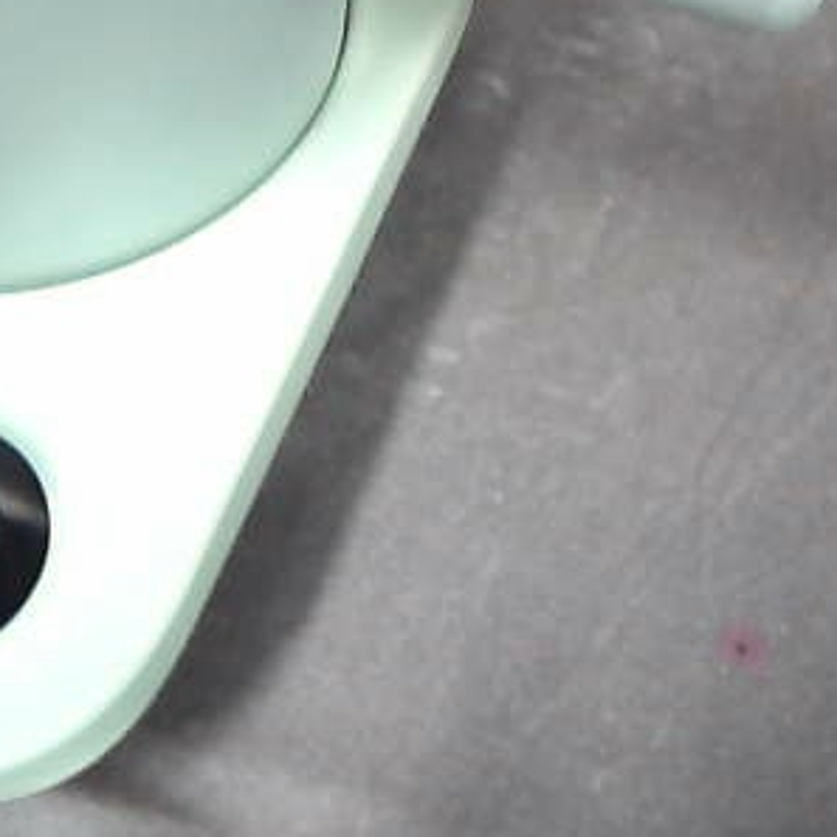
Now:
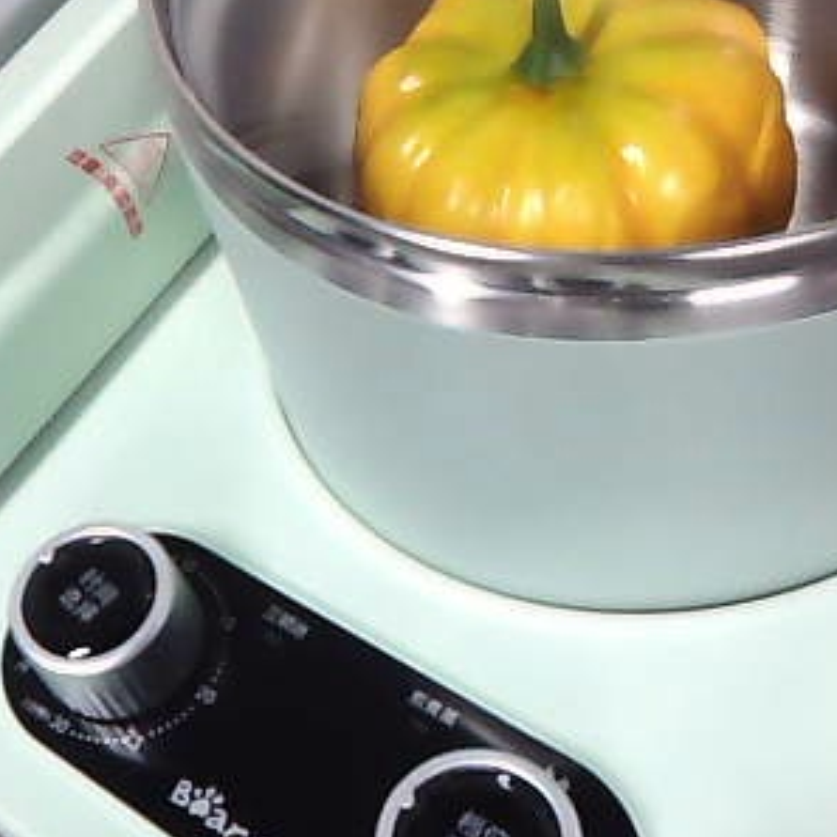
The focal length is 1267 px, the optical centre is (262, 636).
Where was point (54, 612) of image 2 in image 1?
out of view
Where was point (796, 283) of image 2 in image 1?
out of view
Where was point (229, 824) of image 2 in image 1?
out of view
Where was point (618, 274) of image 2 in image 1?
out of view
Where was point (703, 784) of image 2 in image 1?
[90, 425]
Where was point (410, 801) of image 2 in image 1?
out of view
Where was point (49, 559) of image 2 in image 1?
out of view
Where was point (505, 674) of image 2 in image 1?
out of view
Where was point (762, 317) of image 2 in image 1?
out of view
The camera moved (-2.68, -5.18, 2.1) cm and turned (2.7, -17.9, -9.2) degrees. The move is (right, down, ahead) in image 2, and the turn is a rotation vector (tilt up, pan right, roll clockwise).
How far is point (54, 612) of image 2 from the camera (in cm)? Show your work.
In image 1: out of view, so can't triangulate
Estimated depth ≈ 23.6 cm
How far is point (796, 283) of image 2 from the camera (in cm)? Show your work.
In image 1: out of view, so can't triangulate
Estimated depth ≈ 15.6 cm
